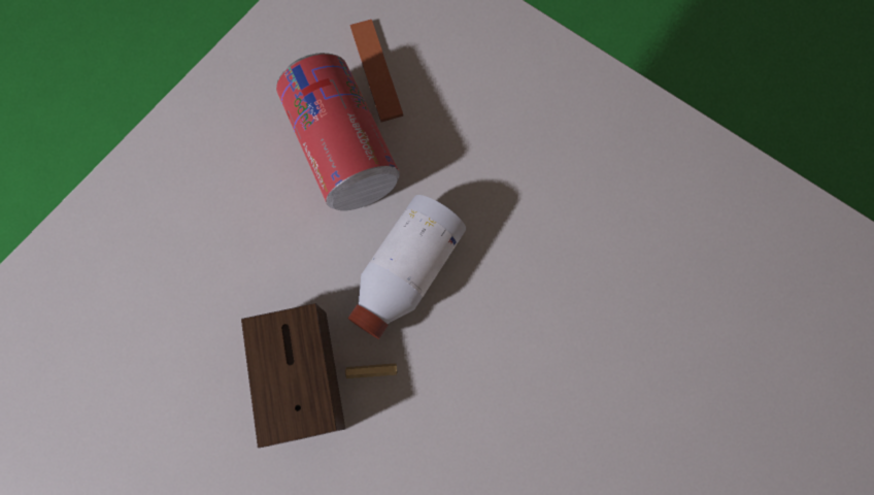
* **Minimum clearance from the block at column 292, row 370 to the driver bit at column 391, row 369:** 0.8 centimeters
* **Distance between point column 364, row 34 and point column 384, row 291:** 26.3 centimeters
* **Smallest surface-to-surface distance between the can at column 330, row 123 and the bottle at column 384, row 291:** 2.0 centimeters
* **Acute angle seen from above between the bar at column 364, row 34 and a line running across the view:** 72°
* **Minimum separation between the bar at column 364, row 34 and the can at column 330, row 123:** 1.7 centimeters
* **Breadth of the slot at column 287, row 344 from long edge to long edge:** 0.6 centimeters
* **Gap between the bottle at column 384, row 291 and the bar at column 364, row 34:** 9.1 centimeters
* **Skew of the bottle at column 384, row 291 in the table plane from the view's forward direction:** 31°
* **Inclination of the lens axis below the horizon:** 74°
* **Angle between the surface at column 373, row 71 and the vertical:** 90°
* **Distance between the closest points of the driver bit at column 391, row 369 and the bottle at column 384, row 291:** 2.4 centimeters
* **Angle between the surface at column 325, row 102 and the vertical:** 89°
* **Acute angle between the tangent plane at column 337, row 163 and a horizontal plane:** 21°
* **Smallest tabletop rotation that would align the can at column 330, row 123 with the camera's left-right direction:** 65°
